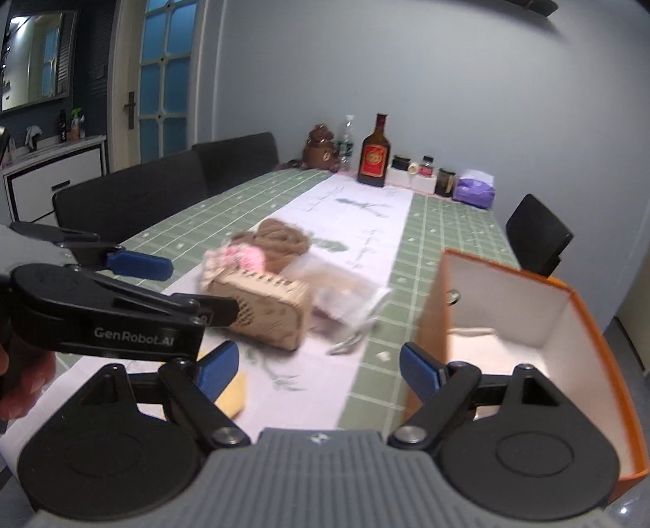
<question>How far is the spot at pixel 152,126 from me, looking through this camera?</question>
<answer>1522 millimetres.</answer>
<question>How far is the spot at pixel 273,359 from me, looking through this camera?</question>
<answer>333 millimetres.</answer>
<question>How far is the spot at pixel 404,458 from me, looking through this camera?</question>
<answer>48 millimetres.</answer>
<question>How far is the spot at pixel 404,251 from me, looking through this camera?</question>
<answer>620 millimetres.</answer>
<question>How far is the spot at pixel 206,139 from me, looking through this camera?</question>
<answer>1322 millimetres.</answer>
